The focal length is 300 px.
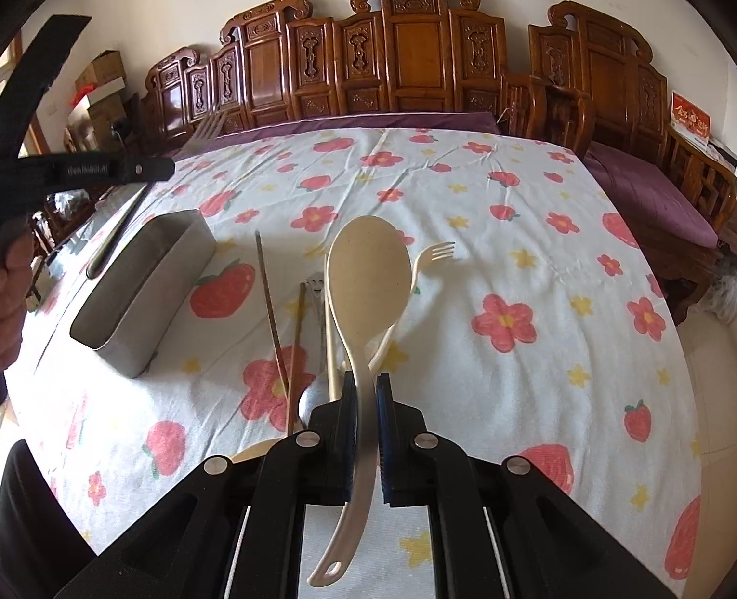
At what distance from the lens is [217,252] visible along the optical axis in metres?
0.33

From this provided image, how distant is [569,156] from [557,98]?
31.7cm

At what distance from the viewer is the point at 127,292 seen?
0.976ft

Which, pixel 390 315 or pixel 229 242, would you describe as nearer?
pixel 390 315

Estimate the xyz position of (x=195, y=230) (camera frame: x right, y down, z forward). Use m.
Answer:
(-0.195, -0.079, 0.289)

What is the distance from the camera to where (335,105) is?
1.08m

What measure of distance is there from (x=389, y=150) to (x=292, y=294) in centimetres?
33.7

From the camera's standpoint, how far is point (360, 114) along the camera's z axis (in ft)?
3.35

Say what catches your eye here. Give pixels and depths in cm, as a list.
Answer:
- rectangular metal container [142,292]: 22.0 cm
- cream rice scoop [368,278]: 15.2 cm
- dark brown chopstick [270,312]: 25.5 cm
- metal spoon [315,292]: 26.4 cm
- cream plastic fork [427,256]: 26.4 cm

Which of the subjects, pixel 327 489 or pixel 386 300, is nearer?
pixel 327 489

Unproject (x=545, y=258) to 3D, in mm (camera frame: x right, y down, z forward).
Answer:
(179, -43, 261)

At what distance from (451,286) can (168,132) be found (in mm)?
1979

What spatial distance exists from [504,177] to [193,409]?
468 millimetres

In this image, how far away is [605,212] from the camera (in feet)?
1.02

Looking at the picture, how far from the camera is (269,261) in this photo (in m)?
0.30

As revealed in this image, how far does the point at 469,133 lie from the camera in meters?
0.51

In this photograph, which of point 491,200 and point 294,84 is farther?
point 294,84

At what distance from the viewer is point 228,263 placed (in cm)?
31.1
